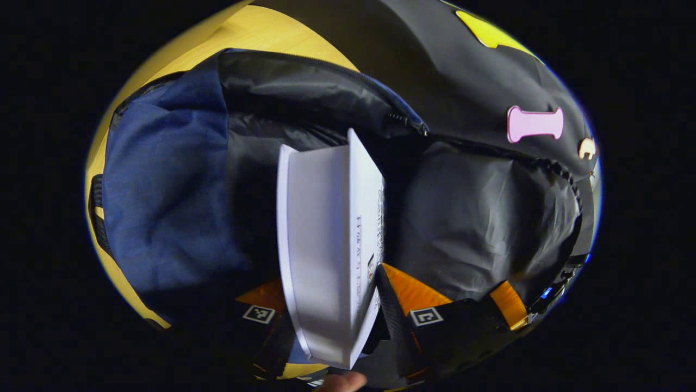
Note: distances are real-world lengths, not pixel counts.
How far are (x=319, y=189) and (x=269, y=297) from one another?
3.04 inches

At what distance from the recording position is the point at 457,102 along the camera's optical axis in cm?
32.3

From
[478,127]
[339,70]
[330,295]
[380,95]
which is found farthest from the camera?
[478,127]

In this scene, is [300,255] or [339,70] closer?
[300,255]

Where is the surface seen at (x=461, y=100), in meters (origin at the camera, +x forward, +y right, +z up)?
(0.309, 0.300, 0.292)

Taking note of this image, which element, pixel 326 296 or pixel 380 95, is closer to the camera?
pixel 326 296

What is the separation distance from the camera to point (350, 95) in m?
0.11

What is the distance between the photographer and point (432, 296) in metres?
0.08

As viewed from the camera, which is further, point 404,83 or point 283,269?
point 404,83

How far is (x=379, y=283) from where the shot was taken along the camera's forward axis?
0.12 metres

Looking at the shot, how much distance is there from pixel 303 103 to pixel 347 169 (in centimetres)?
8.4

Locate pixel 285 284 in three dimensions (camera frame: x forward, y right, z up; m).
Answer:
(0.068, -0.030, -0.047)

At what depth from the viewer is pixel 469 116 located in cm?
34.6

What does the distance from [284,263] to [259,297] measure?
0.04 meters

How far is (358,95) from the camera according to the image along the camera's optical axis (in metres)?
0.11

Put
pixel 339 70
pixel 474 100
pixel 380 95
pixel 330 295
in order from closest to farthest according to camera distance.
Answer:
pixel 330 295 → pixel 339 70 → pixel 380 95 → pixel 474 100

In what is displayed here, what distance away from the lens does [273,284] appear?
0.10m

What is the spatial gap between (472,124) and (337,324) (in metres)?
0.57

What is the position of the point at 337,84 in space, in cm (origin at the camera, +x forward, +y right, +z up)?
(10.0, -0.7, 9.4)

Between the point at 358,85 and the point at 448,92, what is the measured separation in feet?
1.25

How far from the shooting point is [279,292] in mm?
85

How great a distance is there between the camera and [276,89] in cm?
8.7

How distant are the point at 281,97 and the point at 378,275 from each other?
0.17 m
